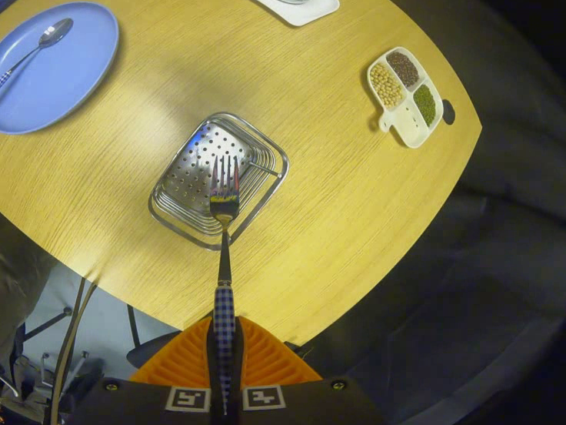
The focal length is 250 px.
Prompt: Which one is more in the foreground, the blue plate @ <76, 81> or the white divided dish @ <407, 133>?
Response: the blue plate

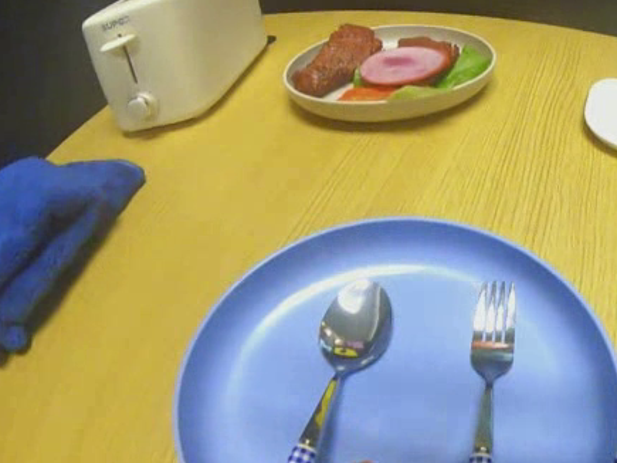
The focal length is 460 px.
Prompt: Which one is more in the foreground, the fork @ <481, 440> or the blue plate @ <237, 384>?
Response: the fork

